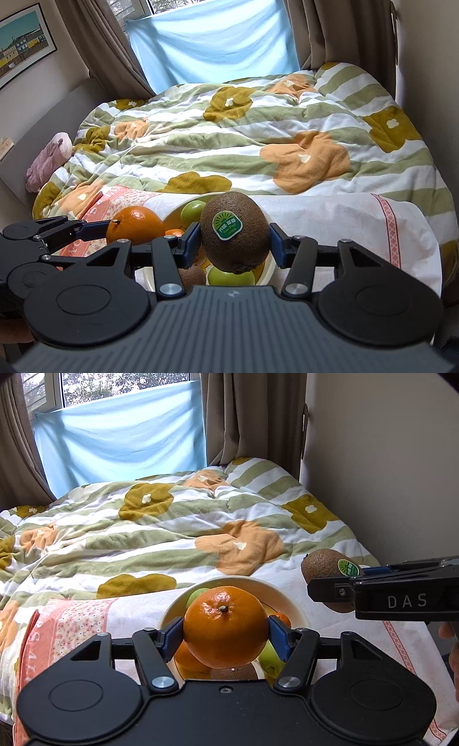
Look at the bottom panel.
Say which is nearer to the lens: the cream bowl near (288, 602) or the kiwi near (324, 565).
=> The kiwi
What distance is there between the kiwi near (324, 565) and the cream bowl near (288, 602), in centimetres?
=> About 14.3 cm
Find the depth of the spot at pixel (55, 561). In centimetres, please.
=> About 64.2 cm
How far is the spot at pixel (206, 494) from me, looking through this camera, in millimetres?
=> About 850 mm
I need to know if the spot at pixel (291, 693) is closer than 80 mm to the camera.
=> Yes
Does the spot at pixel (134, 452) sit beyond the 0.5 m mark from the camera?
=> Yes
